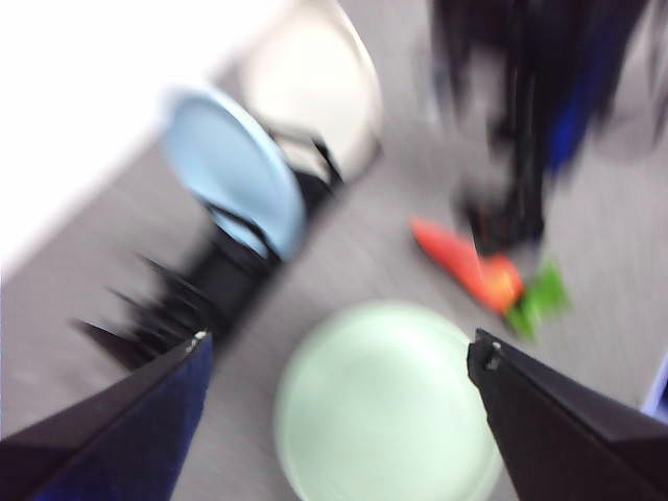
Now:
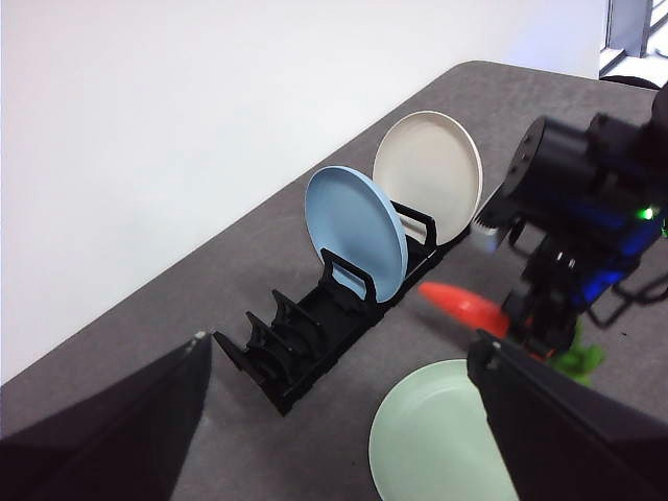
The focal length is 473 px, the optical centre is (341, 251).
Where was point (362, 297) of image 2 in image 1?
[261, 254]
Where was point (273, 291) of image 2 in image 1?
[151, 263]
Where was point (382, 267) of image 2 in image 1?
[274, 212]
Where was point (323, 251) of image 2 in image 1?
[203, 200]
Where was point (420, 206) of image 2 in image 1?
[315, 130]
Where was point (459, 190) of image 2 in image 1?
[356, 105]
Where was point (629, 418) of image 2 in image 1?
on the gripper
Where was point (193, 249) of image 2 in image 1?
[60, 216]
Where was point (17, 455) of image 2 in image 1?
on the gripper
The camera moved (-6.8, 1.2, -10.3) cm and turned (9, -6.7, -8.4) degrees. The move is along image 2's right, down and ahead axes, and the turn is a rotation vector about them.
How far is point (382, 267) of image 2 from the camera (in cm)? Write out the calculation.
Match in image 1: (274, 212)
Lens distortion: small
Corrected for the turn = (274, 212) rotated by (-9, 6.7, 8.4) degrees = (331, 281)
Disparity in x = 331 - 382 = -51 px
Pixels from centre = 331 - 341 = -10 px
Depth = (focal length * move right - pixels from centre * move ahead) / disparity = (473 * (-6.8) - (-10) * (-10.3)) / (-51) = (-3216.4 - 103) / (-51) = -3319.4 / (-51) = 65.1 cm
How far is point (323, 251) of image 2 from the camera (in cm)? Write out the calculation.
Match in image 1: (203, 200)
Lens distortion: small
Corrected for the turn = (203, 200) rotated by (-9, 6.7, 8.4) degrees = (265, 260)
Disparity in x = 265 - 323 = -58 px
Pixels from centre = 265 - 341 = -76 px
Depth = (focal length * move right - pixels from centre * move ahead) / disparity = (473 * (-6.8) - (-76) * (-10.3)) / (-58) = (-3216.4 - 782.8) / (-58) = -3999.2 / (-58) = 69.0 cm
